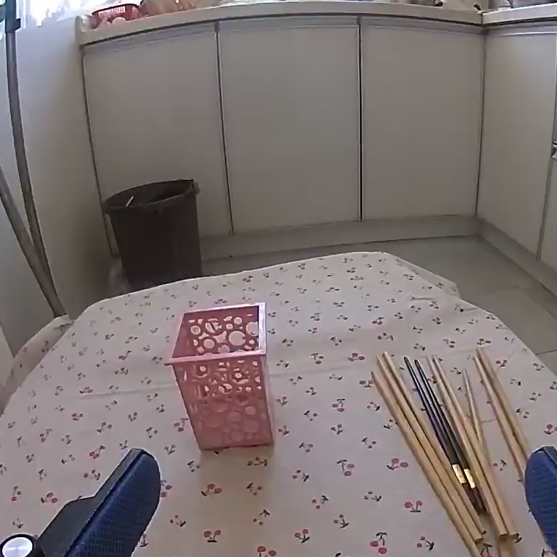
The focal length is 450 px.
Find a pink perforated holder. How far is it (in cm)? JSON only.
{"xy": [225, 382], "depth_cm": 33.4}
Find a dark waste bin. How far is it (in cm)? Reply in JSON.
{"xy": [155, 228], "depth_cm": 100.1}
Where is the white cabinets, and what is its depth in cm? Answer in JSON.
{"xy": [294, 122], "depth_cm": 120.6}
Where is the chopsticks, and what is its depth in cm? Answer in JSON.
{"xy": [451, 459], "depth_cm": 35.4}
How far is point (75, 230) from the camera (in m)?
0.999
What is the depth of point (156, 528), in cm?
29.8
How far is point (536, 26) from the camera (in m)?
0.909
